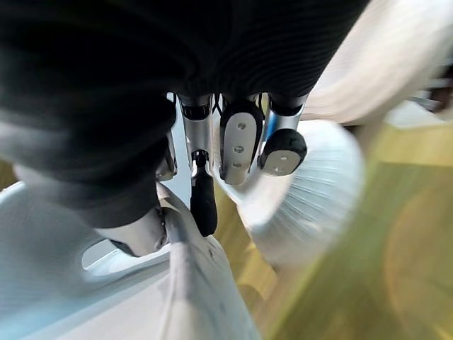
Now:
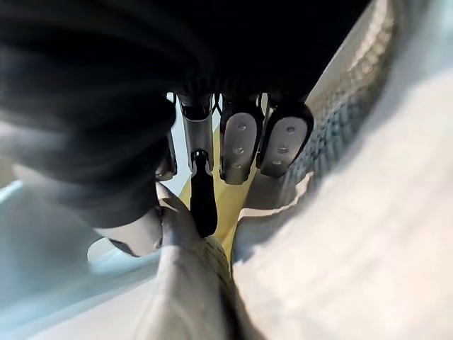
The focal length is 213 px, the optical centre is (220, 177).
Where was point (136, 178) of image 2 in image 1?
on the gripper
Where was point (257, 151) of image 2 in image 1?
on the gripper
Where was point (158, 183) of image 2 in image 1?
on the gripper
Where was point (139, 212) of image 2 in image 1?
on the gripper
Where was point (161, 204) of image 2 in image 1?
on the gripper
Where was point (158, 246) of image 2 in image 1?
on the gripper
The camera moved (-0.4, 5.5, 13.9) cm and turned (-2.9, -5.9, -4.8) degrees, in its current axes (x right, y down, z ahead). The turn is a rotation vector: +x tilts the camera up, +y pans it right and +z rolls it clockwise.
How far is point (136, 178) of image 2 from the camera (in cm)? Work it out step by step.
In image 1: it moves with the camera, so can't triangulate
Depth ≈ 6.1 cm
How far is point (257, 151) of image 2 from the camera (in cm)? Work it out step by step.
In image 1: it moves with the camera, so can't triangulate
Depth ≈ 10.8 cm
